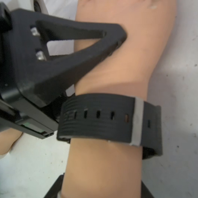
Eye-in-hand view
Determine the vertical component, in the gripper camera image, of the forearm at (103, 164)'s offset from the gripper's pointing line. Answer: up: 1.4in
How much do I need to move up or down, in my own frame, to center the gripper on the watch at (109, 118)? Answer: up: 2.2in
